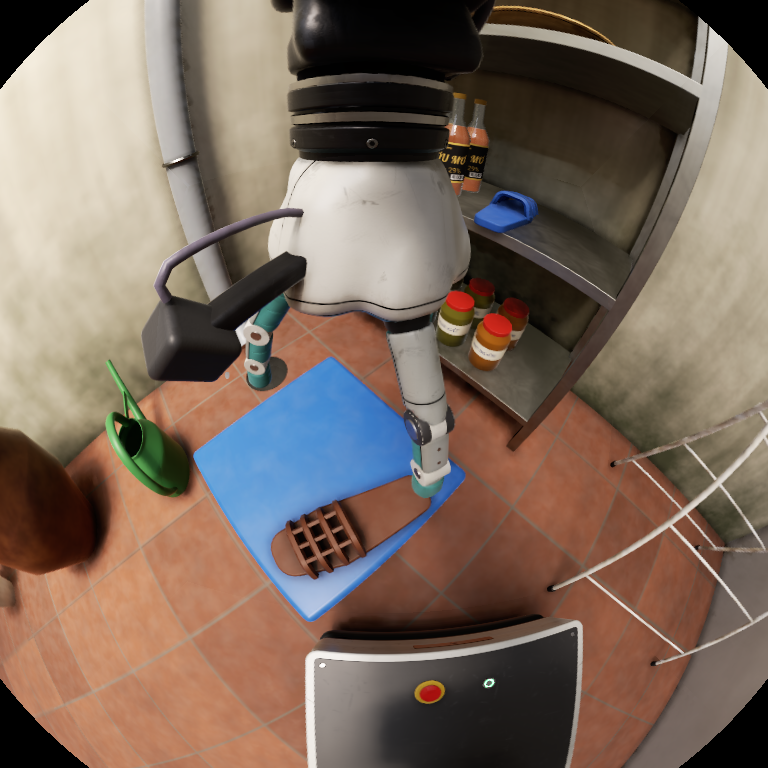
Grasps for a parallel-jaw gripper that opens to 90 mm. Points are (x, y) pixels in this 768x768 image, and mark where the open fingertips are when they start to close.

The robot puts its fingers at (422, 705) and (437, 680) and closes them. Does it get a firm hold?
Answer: Yes

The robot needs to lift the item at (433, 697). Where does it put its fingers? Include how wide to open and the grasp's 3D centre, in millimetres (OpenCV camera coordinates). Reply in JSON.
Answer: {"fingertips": [[412, 699], [447, 685]], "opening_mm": 59, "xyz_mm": [72, 479, 264]}

